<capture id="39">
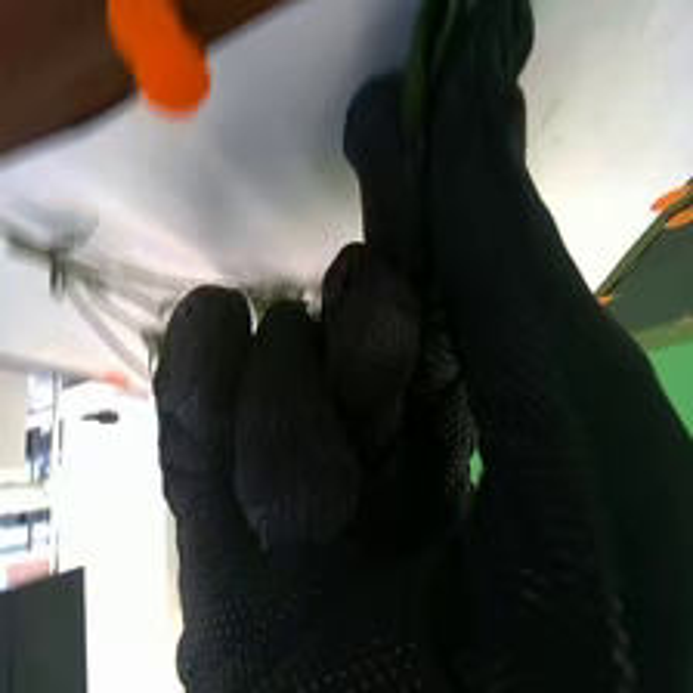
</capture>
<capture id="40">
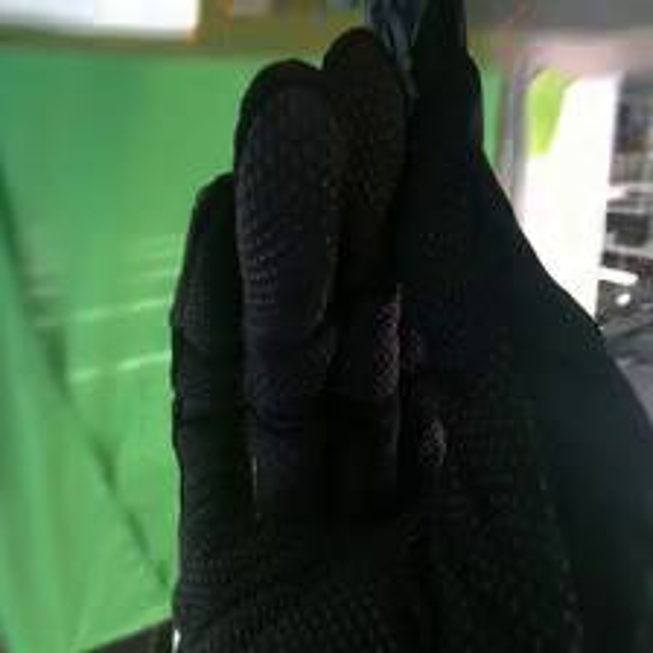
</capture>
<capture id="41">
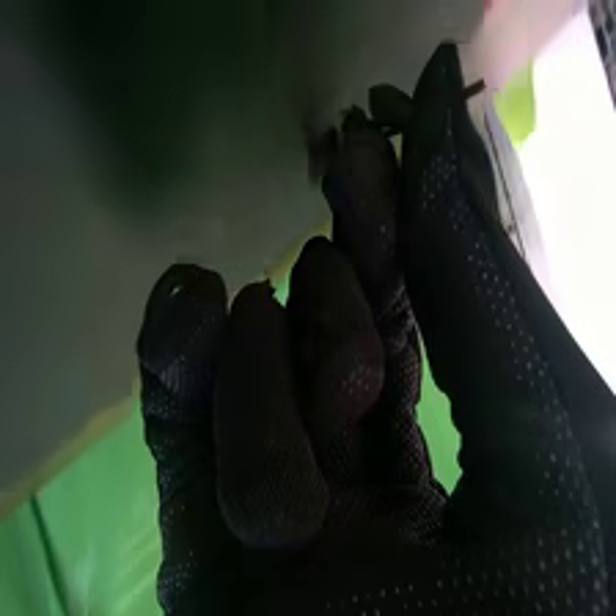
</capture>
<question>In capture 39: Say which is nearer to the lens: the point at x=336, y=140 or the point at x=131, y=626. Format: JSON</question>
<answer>{"answer": "point at x=336, y=140"}</answer>
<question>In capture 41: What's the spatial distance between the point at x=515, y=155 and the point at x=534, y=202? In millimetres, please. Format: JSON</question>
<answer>{"answer_mm": 265}</answer>
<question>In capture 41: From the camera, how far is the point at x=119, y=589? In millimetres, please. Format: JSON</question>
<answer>{"answer_mm": 1129}</answer>
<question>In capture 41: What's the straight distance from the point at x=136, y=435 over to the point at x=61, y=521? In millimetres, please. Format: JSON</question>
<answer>{"answer_mm": 283}</answer>
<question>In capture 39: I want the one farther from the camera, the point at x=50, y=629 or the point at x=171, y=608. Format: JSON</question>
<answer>{"answer": "point at x=171, y=608"}</answer>
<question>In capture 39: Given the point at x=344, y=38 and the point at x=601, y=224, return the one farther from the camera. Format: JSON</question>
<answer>{"answer": "point at x=601, y=224"}</answer>
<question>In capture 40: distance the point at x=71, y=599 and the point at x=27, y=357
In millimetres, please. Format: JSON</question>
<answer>{"answer_mm": 532}</answer>
